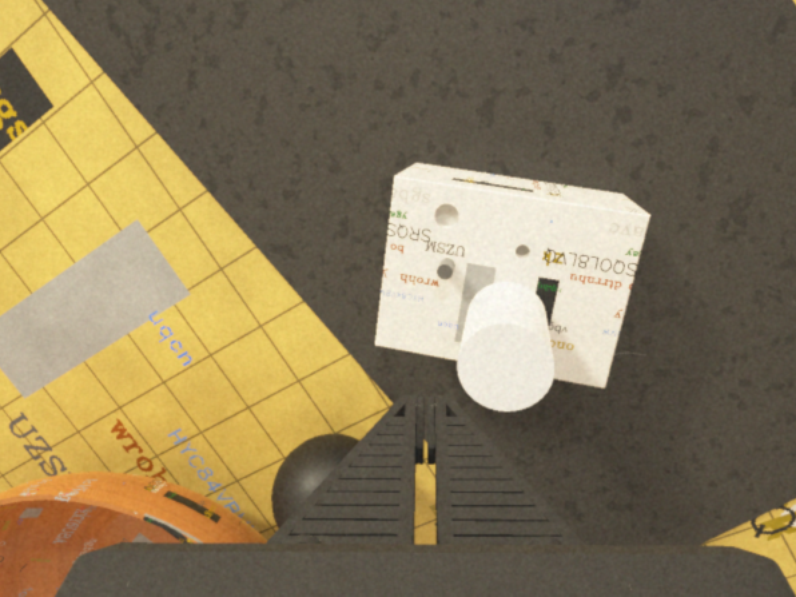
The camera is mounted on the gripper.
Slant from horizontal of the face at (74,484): 80 degrees
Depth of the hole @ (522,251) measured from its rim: 0.004 m
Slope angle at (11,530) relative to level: 47 degrees
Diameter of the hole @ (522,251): 0.005 m
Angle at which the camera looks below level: 68 degrees
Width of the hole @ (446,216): 0.009 m
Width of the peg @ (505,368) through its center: 0.029 m
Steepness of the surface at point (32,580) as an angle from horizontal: 39 degrees
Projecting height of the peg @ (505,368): 0.042 m
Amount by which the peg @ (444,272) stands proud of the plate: 0.009 m
